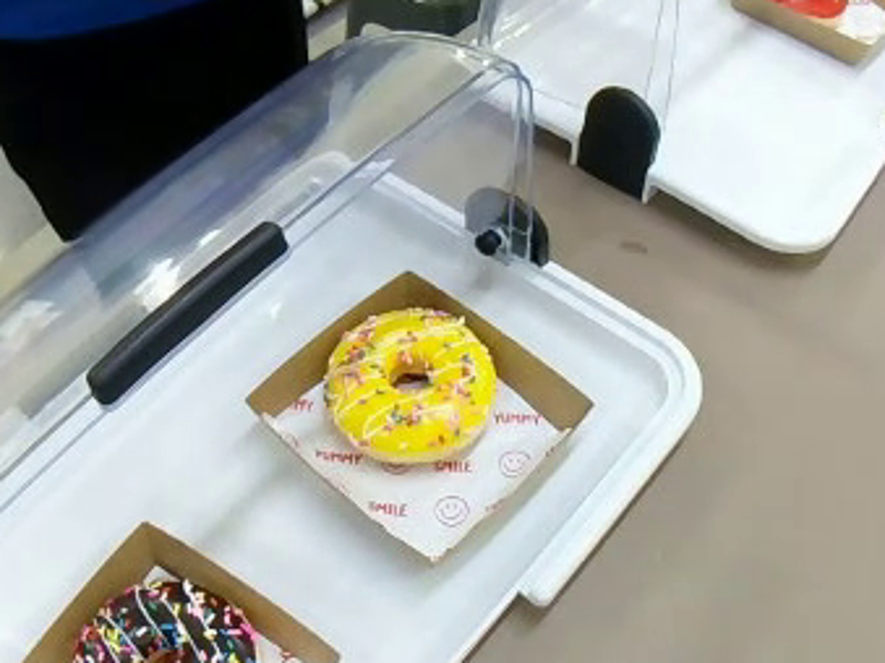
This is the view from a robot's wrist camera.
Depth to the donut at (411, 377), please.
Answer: Close to 51.7 cm.
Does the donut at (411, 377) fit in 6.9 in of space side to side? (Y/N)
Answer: Y
